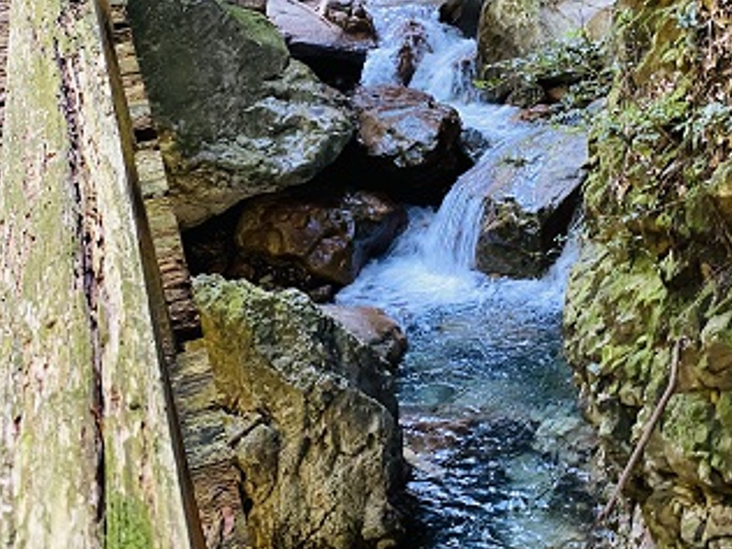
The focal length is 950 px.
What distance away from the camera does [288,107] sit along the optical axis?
1119 centimetres

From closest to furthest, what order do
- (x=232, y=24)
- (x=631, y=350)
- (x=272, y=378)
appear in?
1. (x=631, y=350)
2. (x=272, y=378)
3. (x=232, y=24)

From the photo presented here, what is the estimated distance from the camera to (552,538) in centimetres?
661

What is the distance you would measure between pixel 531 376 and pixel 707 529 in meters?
3.93

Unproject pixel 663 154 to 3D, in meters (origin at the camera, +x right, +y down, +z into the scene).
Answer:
(1.78, -0.72, 5.50)

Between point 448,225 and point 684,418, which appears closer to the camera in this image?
point 684,418

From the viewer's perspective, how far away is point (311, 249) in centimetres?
1117

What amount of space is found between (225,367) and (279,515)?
1.05 metres

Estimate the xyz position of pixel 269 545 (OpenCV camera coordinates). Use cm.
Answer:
(-62, 178, 656)

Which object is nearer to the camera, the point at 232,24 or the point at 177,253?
the point at 177,253

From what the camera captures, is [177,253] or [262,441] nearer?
[177,253]

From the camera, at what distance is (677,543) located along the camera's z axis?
5065 millimetres

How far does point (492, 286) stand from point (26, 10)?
27.0 feet

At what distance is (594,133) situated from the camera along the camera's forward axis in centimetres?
655

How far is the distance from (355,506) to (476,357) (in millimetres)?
2894

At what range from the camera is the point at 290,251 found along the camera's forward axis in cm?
1115

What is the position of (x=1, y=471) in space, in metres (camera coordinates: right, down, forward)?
(-0.39, 0.21, 1.08)

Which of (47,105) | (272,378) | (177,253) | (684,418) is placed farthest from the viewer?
(272,378)

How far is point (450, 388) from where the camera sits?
28.9ft

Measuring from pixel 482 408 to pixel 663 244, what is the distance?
3.30m

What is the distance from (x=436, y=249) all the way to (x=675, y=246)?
6224 mm

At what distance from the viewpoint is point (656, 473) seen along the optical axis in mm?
5060

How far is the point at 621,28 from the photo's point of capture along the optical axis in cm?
668
